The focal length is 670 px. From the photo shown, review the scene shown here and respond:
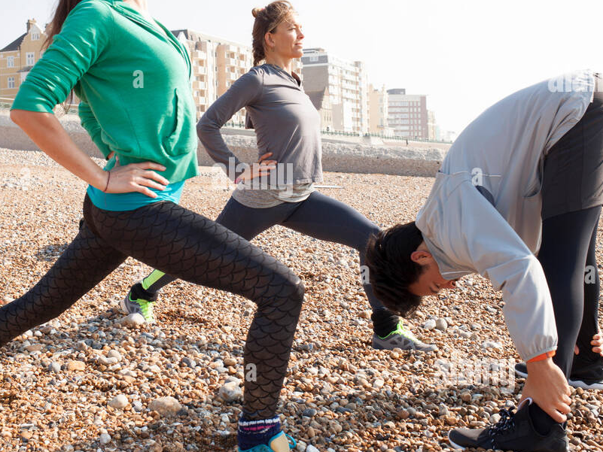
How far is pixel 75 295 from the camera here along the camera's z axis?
274 centimetres

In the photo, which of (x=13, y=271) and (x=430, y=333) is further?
(x=13, y=271)

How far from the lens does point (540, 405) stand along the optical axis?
2378 millimetres

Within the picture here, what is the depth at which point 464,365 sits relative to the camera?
4.13 meters

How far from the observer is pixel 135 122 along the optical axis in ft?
7.70

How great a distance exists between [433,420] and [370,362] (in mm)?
794

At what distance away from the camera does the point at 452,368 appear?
13.3ft

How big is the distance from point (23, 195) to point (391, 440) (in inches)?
357

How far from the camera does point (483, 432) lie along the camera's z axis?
3.06 m

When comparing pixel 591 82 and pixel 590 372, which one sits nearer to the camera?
pixel 591 82

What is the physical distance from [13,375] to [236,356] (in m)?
1.29

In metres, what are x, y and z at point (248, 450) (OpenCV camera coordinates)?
(-0.20, 0.85, 2.55)

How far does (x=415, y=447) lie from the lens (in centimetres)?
303

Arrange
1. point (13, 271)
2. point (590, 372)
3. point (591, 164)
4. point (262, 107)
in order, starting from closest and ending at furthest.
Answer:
point (591, 164)
point (590, 372)
point (262, 107)
point (13, 271)

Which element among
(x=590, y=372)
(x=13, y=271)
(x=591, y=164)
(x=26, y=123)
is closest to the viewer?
(x=26, y=123)

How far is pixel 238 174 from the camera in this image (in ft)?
14.4

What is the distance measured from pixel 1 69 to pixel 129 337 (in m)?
73.5

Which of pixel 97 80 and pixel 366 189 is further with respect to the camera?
pixel 366 189

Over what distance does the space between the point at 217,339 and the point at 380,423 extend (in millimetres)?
1428

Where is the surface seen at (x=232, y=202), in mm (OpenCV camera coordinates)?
(-468, -157, 4479)

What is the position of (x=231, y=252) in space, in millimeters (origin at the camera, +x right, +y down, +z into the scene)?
(-249, 93, 2363)

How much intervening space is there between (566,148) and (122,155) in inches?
72.0

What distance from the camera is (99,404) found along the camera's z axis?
331 cm
